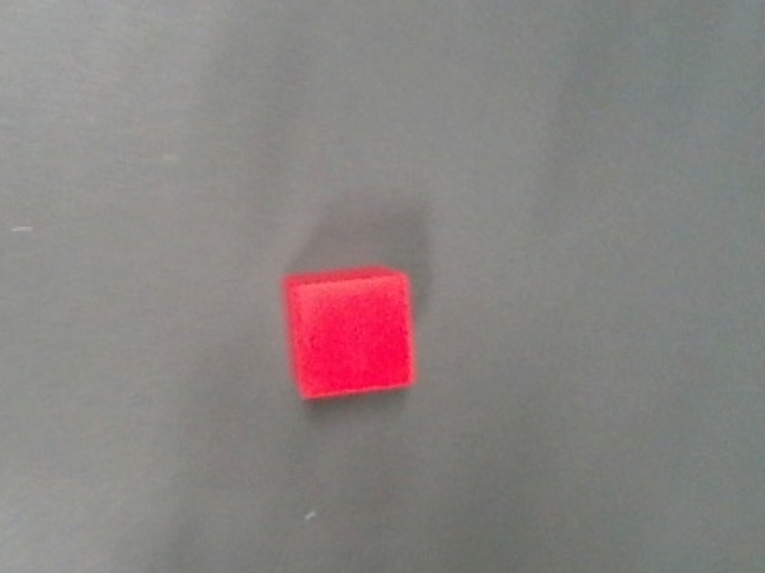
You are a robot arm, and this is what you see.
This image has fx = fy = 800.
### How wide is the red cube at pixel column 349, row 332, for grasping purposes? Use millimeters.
It measures about 38 mm.

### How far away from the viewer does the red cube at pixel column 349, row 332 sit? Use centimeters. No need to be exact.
Around 24 cm.

